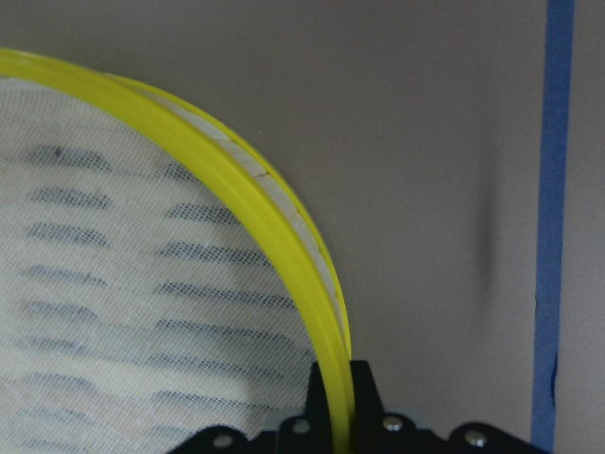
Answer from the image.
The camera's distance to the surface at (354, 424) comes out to 12.3 centimetres.
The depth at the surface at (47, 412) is 16.5 centimetres.
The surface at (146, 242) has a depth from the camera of 15.2 centimetres.
